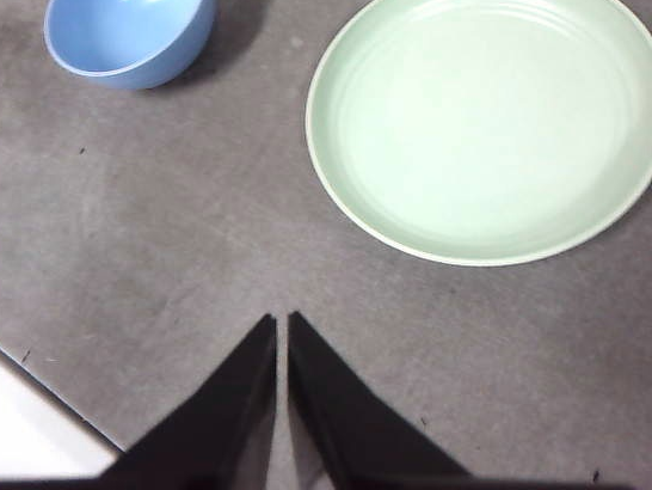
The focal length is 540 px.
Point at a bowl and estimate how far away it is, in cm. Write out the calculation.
Pixel: (131, 4)
Edges: (47, 7), (216, 7)
Span in pixels = 216 − 47 = 169 px
Actual span ≈ 13.1 cm
Depth = focal length × actual span / span in pixels = 540 × 13.1 / 169 = 41.9 cm
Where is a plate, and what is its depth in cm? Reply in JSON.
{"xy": [481, 109], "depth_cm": 33.3}
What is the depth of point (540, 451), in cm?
26.5
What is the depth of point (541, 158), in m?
0.31
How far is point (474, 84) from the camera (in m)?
0.34
